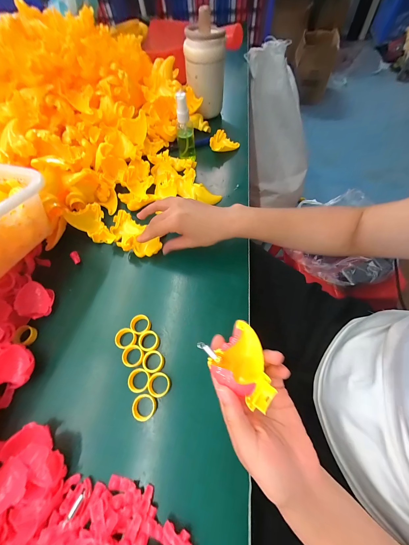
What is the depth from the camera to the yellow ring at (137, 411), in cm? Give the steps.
Opposite edges: (144, 393), (144, 422)
Actual size parallel to the image plane ≈ 3.4 cm
Size in the image = 422 - 393 = 29 px
Focal length ≈ 210 px
Depth = focal length × actual size / size in the image = 210 × 3.4 / 29 = 24.6 cm
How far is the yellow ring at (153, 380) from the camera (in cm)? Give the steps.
Opposite edges: (159, 372), (159, 398)
Actual size parallel to the image plane ≈ 3.3 cm
Size in the image = 398 - 372 = 26 px
Depth = focal length × actual size / size in the image = 210 × 3.3 / 26 = 26.7 cm
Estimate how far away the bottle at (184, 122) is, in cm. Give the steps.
Opposite edges: (181, 90), (188, 159)
Actual size parallel to the image plane ≈ 13.4 cm
Size in the image = √((188 - 181)² + (159 - 90)²) = 69 px
Depth = focal length × actual size / size in the image = 210 × 13.4 / 69 = 40.8 cm
